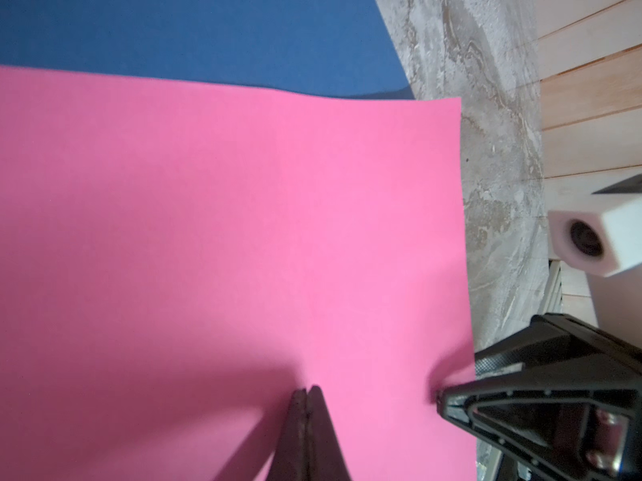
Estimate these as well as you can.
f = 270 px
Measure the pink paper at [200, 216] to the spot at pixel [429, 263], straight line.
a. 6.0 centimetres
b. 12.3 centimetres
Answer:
b. 12.3 centimetres
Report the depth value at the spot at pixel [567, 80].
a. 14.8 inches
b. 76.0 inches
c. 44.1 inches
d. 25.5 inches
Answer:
a. 14.8 inches
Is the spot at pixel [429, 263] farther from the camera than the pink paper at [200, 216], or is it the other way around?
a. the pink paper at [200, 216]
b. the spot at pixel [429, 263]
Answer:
b. the spot at pixel [429, 263]
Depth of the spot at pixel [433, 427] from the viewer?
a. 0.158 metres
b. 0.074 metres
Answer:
a. 0.158 metres
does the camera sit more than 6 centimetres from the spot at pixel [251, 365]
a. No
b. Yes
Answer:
b. Yes
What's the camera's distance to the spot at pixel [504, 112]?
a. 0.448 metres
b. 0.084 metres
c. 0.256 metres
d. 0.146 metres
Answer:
c. 0.256 metres
